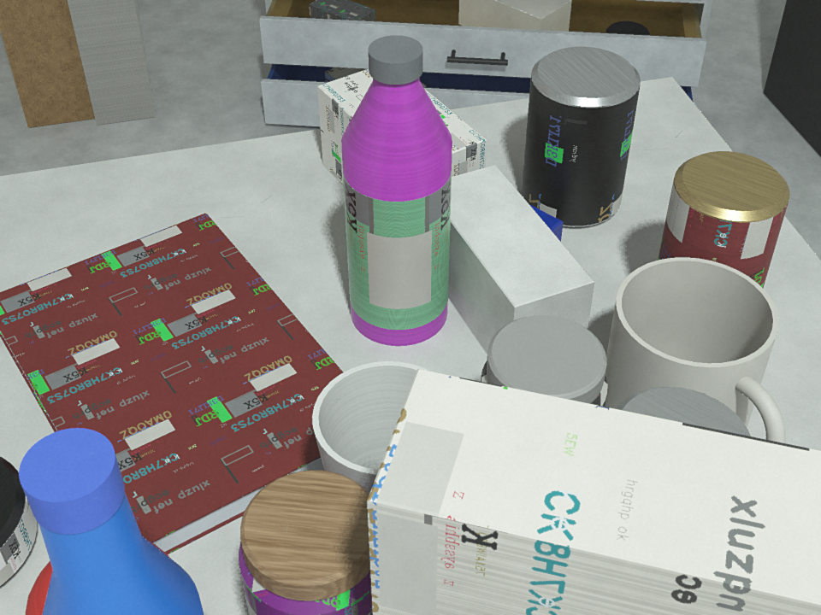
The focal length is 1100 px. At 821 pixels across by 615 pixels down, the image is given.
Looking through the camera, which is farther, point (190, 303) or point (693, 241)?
point (190, 303)

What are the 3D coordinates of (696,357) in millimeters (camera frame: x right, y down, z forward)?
(177, 31, 682)

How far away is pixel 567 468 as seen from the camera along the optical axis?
361 millimetres

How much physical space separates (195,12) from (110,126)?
47.6 centimetres

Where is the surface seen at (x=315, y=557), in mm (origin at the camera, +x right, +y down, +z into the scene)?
(-40, 104, 460)

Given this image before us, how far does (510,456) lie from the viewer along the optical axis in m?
0.36

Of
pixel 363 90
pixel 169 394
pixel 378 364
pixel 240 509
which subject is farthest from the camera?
pixel 363 90

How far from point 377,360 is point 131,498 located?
0.591 feet

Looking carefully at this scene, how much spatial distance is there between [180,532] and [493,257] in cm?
24.5

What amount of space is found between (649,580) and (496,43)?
1.81 metres

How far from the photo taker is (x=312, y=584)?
1.485 feet

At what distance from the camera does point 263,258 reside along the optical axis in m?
0.78

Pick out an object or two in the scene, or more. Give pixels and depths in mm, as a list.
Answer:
- mug (694, 330): 669 mm
- jar (307, 547): 464 mm

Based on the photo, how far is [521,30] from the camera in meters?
2.04

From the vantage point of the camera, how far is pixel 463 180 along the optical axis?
0.73 m

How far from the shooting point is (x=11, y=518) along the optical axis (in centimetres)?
57.6

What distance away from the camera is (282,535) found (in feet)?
1.53

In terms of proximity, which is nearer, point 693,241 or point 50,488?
point 50,488
